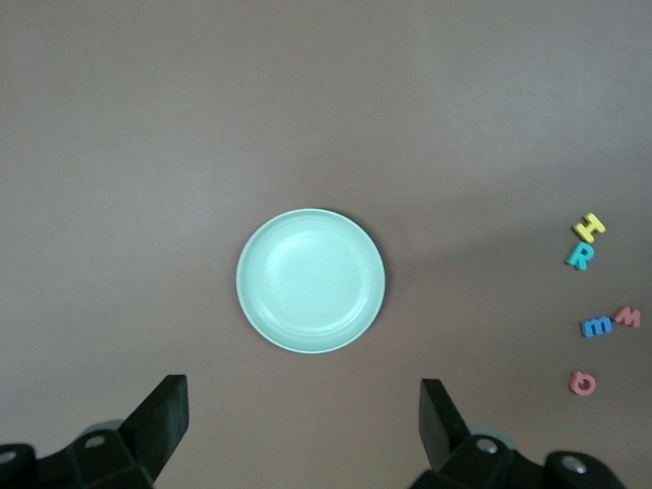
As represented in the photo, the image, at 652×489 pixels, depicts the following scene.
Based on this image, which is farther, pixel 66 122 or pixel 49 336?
pixel 49 336

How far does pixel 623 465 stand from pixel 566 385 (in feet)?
0.51

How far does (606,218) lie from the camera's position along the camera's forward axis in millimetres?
549

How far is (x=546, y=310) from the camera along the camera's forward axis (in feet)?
1.85

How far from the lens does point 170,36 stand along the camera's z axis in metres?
0.52

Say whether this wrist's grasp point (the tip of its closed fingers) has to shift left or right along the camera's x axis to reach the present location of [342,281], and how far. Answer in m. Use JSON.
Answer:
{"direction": "right", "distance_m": 0.029}

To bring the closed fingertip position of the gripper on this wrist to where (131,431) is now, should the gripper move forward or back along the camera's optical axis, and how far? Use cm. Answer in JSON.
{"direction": "back", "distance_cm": 5.0}

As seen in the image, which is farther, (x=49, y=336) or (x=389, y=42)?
(x=49, y=336)

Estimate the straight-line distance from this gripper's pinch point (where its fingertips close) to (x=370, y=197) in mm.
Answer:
411

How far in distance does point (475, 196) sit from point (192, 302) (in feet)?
1.40

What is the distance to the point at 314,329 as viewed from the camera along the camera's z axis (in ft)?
1.85

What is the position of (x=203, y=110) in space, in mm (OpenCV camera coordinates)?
(-171, -188, 533)

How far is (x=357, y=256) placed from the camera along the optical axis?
1.803ft

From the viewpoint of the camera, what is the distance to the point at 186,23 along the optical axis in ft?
1.71

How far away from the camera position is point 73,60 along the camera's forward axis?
0.53 meters

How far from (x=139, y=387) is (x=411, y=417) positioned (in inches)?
15.97

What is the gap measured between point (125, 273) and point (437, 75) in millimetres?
512

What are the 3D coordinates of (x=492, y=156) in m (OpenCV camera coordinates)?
(0.224, -0.127, 0.539)

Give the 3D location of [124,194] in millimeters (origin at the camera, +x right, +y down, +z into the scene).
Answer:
(-285, -76, 547)

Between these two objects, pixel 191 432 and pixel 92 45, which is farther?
pixel 191 432

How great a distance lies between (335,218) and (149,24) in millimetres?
358

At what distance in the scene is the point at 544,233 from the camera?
55.2cm

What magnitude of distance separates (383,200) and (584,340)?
14.11 inches

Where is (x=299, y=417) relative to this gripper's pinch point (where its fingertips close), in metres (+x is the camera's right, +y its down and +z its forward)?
(-0.035, 0.188, 0.421)

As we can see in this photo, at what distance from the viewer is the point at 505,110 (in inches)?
20.93
